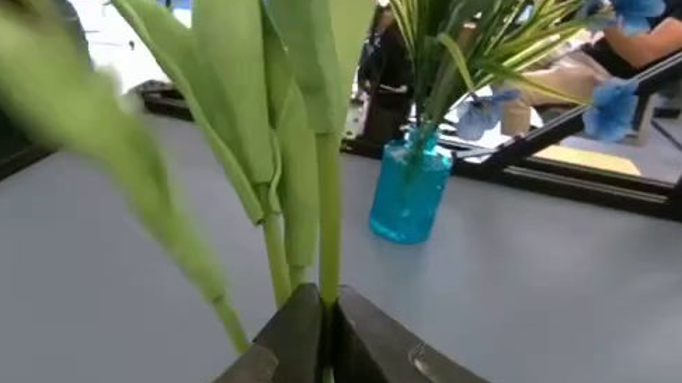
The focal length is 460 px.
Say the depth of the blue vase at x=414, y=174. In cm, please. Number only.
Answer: 40.7
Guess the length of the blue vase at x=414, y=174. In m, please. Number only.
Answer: 0.091
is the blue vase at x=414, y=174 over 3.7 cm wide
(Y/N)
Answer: Y
